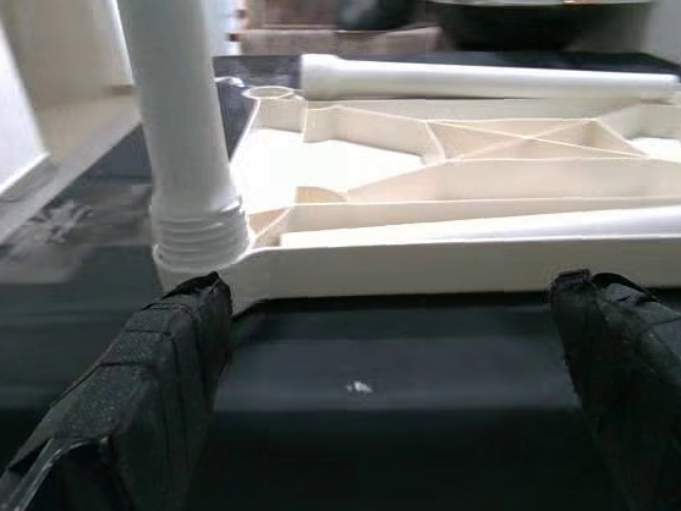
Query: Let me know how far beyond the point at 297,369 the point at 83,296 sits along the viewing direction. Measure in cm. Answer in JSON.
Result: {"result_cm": 5.6}
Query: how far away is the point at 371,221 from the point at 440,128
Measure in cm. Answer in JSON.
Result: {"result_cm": 18.2}
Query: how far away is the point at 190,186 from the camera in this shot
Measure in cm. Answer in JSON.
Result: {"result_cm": 22.1}
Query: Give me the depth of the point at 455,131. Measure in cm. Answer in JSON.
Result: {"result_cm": 42.4}
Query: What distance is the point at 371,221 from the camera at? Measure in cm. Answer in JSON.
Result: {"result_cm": 28.7}
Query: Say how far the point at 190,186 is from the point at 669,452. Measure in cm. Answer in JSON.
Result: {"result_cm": 19.9}
